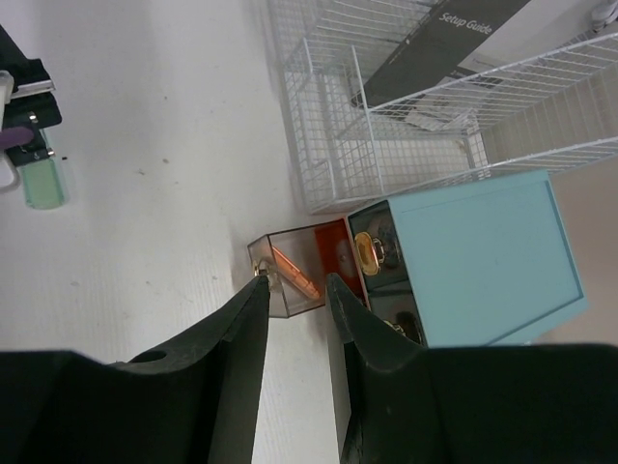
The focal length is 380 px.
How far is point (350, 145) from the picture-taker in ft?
1.63

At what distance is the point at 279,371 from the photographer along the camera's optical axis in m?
0.40

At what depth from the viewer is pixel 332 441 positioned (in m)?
0.41

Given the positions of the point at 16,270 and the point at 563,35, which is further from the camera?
the point at 563,35

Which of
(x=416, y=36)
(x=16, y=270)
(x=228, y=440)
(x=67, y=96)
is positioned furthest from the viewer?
(x=416, y=36)

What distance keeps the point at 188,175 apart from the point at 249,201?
0.07 m

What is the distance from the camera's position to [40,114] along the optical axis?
22.0cm

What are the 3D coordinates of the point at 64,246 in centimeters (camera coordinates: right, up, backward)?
(-22.0, -1.0, -33.7)

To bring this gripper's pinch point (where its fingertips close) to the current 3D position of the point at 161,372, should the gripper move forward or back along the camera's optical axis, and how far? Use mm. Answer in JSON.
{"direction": "back", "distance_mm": 93}

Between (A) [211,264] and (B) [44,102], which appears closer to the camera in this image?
(B) [44,102]

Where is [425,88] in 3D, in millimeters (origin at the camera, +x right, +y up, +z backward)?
(145, 185, -480)

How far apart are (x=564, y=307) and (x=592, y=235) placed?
18.0cm

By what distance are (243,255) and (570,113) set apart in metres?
0.45

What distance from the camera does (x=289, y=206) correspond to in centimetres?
44.2

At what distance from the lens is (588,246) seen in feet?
1.68

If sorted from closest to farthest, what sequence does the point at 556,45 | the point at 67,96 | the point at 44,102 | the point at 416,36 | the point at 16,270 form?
the point at 44,102
the point at 16,270
the point at 67,96
the point at 416,36
the point at 556,45

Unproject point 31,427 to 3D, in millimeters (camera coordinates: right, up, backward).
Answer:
(-23, -16, -31)

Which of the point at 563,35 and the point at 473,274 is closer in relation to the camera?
the point at 473,274

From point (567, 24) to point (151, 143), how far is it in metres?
0.45

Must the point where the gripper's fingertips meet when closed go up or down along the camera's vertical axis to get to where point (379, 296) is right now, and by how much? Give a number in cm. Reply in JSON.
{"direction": "down", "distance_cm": 3.8}

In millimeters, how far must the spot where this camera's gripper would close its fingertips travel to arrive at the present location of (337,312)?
47

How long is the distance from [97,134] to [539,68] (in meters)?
0.46

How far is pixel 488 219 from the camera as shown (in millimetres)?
369

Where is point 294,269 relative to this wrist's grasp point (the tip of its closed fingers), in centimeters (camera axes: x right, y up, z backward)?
(-1.2, -1.6, -24.8)

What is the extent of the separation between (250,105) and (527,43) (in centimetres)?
32.0

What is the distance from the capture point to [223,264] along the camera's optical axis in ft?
1.30

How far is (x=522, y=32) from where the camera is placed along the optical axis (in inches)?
15.91
